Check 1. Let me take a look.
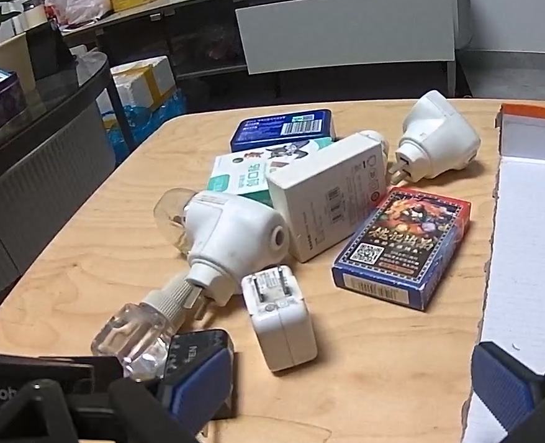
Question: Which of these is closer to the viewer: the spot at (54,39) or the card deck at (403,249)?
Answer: the card deck at (403,249)

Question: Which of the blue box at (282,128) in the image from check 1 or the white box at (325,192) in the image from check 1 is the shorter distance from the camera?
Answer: the white box

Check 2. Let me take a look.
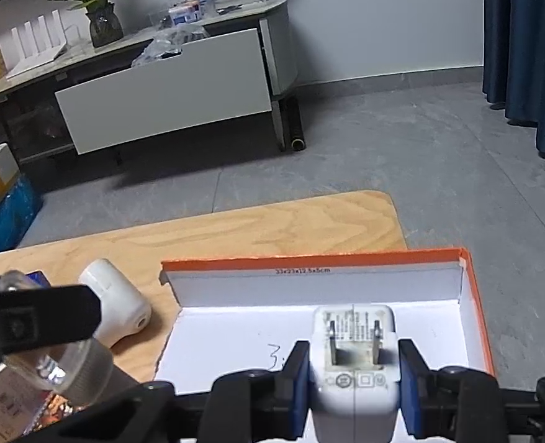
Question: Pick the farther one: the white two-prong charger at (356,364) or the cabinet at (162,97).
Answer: the cabinet

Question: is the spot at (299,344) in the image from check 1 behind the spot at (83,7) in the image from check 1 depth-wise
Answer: no

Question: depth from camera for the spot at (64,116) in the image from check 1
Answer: 582 mm

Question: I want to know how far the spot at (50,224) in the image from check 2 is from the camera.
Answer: 1337 mm

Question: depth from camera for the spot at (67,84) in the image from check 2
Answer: 1240 mm

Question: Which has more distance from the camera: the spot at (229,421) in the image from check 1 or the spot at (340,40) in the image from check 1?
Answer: the spot at (340,40) in the image from check 1

